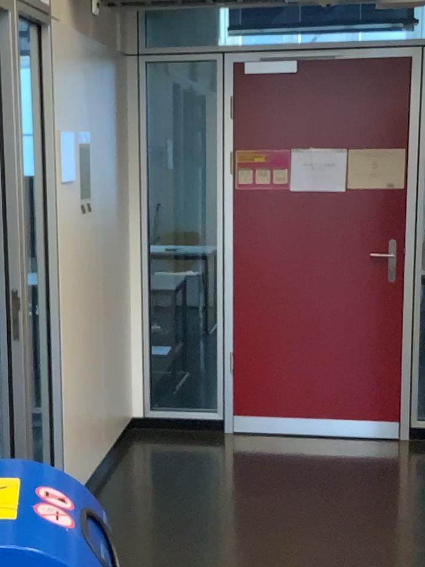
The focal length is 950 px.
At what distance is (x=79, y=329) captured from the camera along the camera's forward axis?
13.8 feet

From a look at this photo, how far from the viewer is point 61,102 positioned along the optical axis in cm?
392

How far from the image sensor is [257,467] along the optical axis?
4.96 meters

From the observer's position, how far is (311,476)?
482 centimetres

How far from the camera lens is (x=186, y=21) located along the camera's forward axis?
16.3 feet

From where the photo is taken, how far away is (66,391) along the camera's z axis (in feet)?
13.2

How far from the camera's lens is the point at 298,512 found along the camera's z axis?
430cm

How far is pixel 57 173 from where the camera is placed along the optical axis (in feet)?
12.6

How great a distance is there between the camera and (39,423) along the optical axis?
12.5 feet
